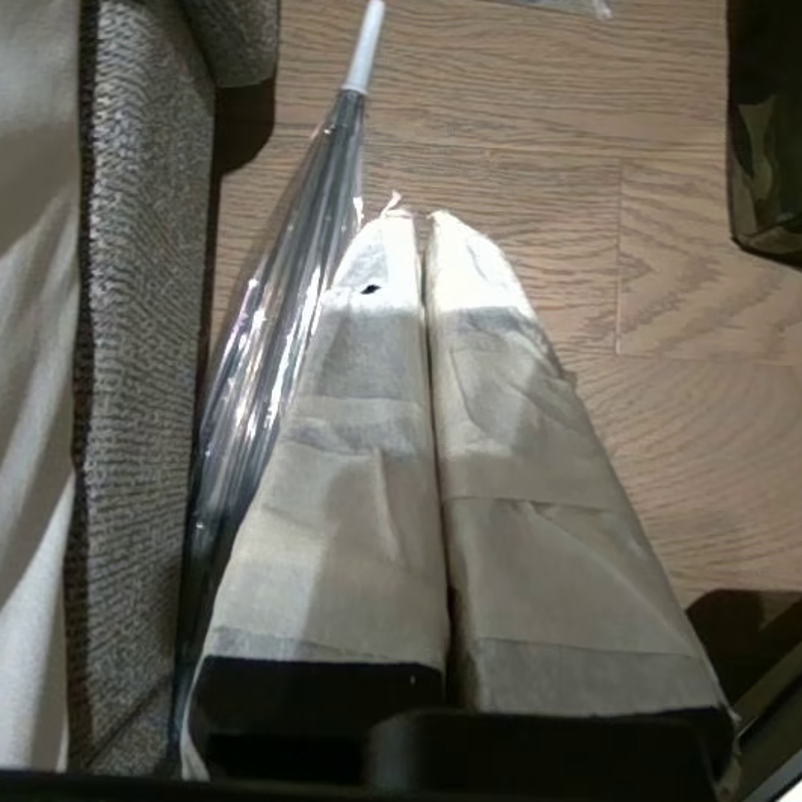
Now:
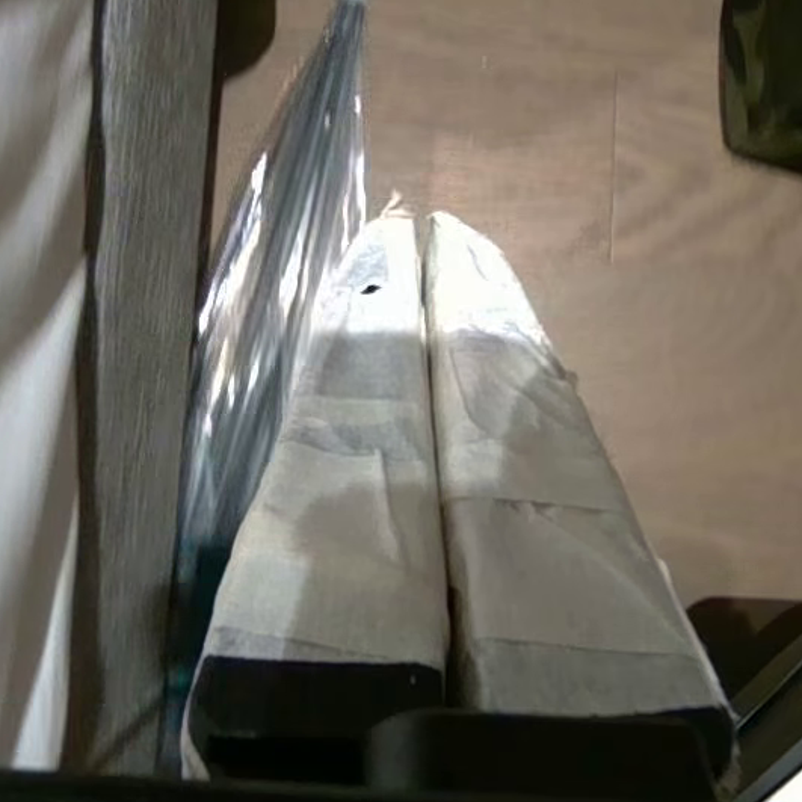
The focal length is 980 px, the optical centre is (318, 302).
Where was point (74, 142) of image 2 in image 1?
[60, 363]
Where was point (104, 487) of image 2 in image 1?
[97, 678]
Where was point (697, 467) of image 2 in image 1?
[704, 568]
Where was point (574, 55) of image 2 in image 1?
[579, 145]
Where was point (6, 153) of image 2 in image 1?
out of view
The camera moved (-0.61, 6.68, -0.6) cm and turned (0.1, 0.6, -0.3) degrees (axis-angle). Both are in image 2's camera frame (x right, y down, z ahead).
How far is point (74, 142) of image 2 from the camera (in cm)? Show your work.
Same point in image 1: (60, 363)
Lens distortion: small
Without the rotation = (60, 363) rotated by (-0.1, -0.6, 0.3) degrees = (49, 364)
Shift in y = 364 - 142 = 222 px
Pixels from centre = 364 - 302 = 62 px
Depth = (focal length × move down - pixels from centre × move ahead) / shift = (980 × 6.68 - 62 × (-0.6)) / 222 = (6546.4 - (-37.2)) / 222 = 6583.6 / 222 = 29.7 cm
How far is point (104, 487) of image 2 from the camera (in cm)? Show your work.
Same point in image 1: (97, 678)
Lens distortion: small
Without the rotation = (97, 678) rotated by (-0.1, -0.6, 0.3) degrees = (84, 680)
Shift in y = 680 - 487 = 193 px
Pixels from centre = 680 - 302 = 378 px
Depth = (focal length × move down - pixels from centre × move ahead) / shift = (980 × 6.68 - 378 × (-0.6)) / 193 = (6546.4 - (-226.8)) / 193 = 6773.2 / 193 = 35.1 cm
